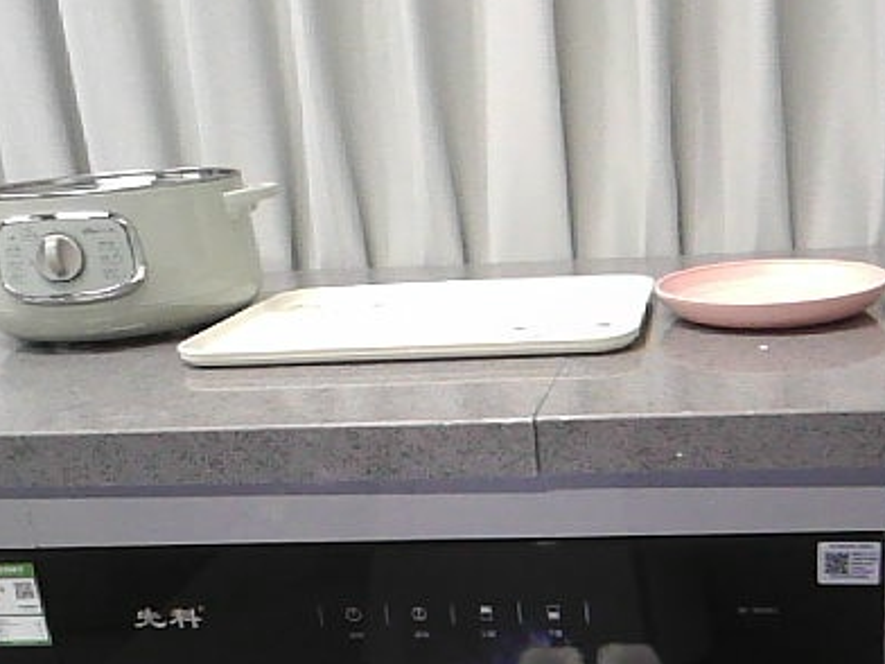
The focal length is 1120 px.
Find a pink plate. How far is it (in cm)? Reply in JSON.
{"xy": [764, 283], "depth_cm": 103.6}
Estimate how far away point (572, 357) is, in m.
0.858
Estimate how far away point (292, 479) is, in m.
0.747
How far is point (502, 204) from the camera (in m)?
1.317
